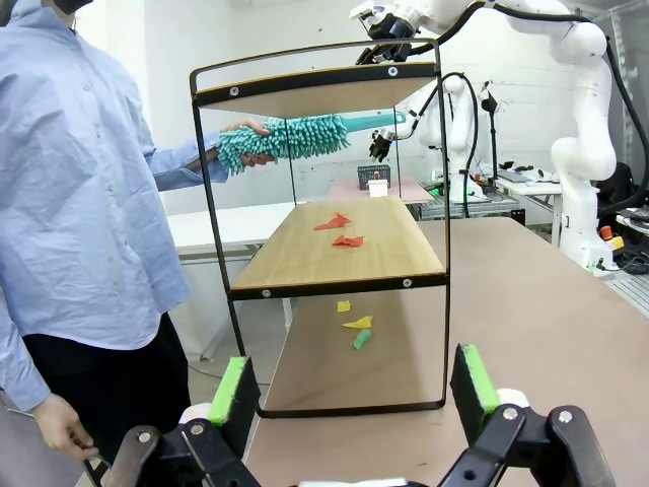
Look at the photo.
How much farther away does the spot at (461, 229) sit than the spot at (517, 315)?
0.469 metres
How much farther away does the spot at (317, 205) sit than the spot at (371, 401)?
0.263 metres
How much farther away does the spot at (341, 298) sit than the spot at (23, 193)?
0.340 metres
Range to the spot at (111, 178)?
0.454 metres
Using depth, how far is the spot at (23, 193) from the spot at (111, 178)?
0.144 metres
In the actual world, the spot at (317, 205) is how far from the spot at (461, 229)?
0.513 metres
